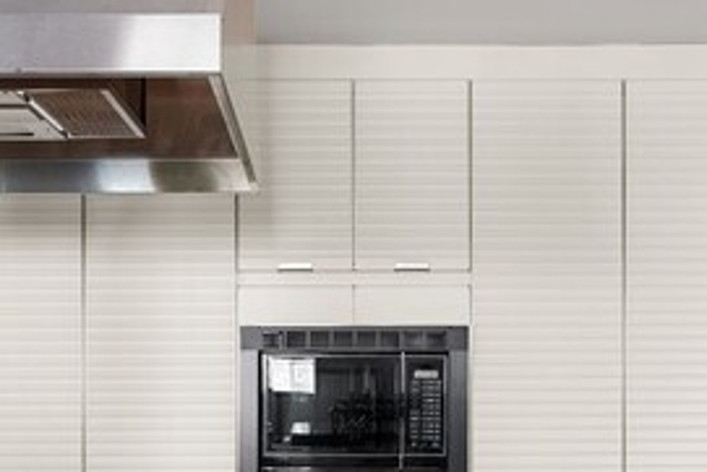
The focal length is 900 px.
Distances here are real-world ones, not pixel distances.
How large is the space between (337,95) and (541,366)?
39.7 inches

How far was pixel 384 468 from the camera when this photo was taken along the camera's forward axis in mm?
2552

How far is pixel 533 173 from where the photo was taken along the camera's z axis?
8.97 feet

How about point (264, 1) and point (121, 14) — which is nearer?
point (121, 14)

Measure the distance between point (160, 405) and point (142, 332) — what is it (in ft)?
0.73

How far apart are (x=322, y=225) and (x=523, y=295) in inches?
24.9

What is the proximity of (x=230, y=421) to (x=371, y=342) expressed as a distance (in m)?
0.47

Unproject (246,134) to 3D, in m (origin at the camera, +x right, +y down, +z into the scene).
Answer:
(-0.16, -0.14, 1.37)

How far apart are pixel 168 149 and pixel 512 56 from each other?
154 centimetres

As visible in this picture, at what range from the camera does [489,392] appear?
263 centimetres

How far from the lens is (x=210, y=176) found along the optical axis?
1598 mm

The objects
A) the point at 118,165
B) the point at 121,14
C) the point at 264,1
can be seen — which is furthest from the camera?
the point at 264,1

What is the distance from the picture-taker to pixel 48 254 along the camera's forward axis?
2677mm

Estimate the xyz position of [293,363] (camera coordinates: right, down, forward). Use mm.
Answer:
(-175, 378, 2622)

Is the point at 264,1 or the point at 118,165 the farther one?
the point at 264,1

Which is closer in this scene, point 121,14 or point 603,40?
point 121,14

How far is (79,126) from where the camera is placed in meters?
1.43

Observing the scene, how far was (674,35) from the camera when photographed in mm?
2701

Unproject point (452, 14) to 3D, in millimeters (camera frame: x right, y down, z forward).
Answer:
(272, -593, 2569)

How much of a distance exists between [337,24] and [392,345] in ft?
3.02

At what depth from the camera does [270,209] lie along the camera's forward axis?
8.91 ft

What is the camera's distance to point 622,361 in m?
2.65

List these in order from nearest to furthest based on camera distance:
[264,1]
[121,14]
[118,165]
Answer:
[121,14]
[118,165]
[264,1]
